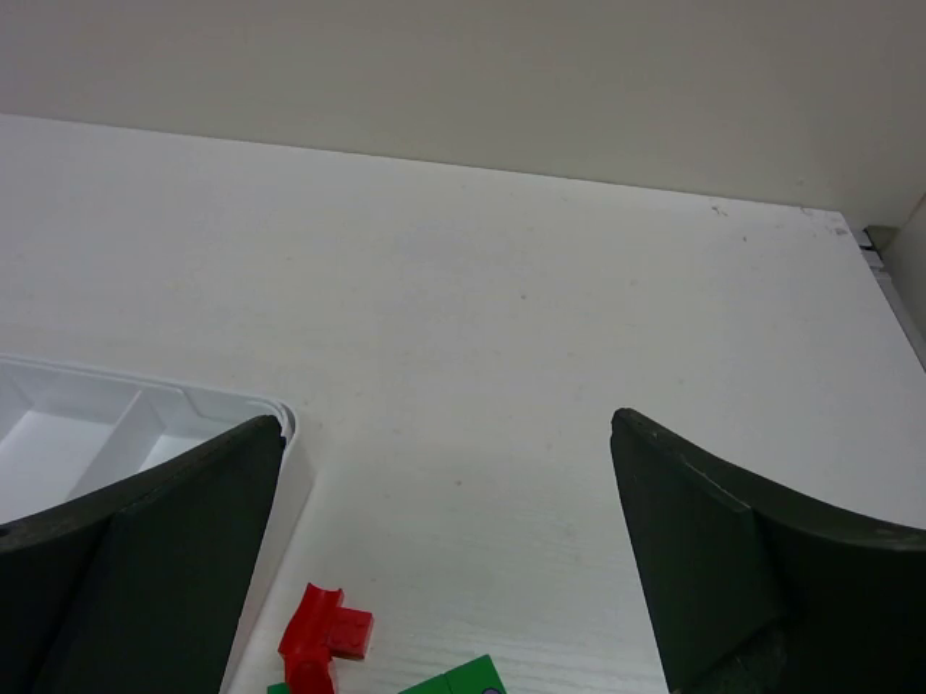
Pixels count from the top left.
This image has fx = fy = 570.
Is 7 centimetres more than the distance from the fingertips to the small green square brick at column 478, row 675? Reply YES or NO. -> NO
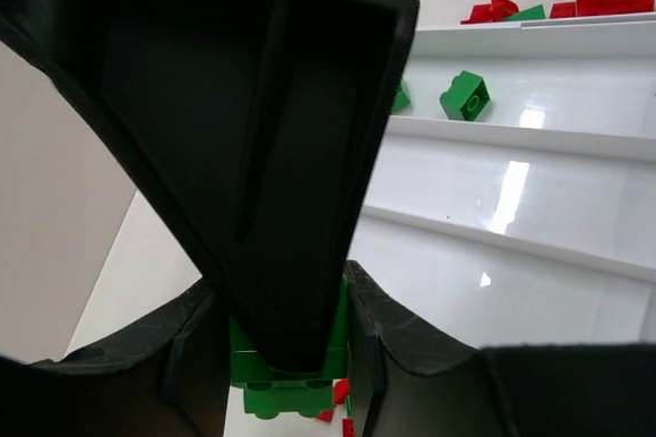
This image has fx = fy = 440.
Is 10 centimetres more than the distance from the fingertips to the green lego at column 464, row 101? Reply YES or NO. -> NO
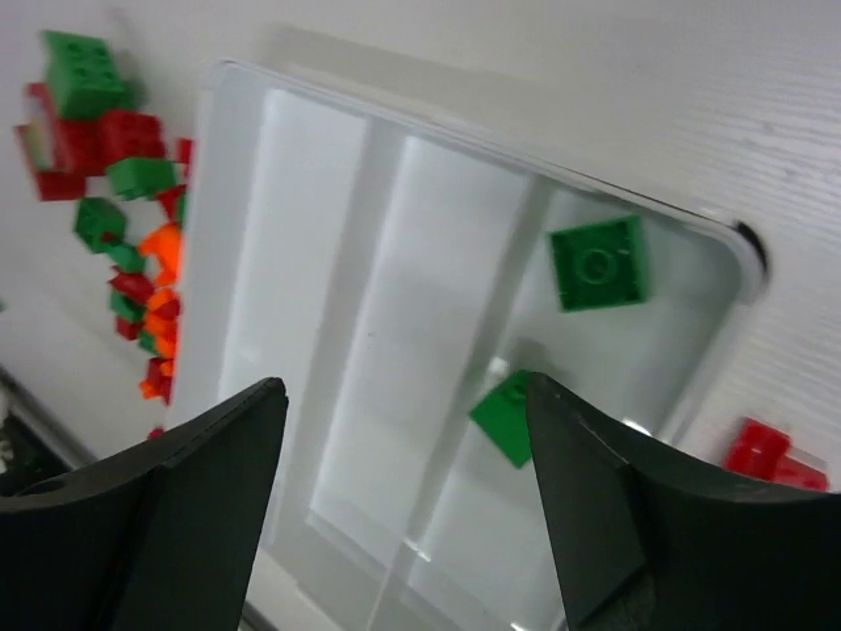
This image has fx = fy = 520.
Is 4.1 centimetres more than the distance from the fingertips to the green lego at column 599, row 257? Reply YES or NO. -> NO
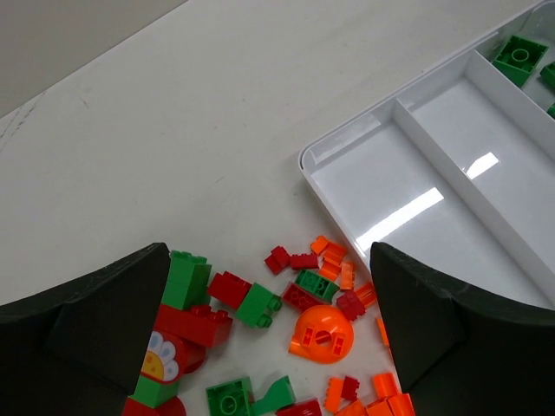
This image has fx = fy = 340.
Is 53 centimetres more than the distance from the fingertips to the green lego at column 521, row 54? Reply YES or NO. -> YES
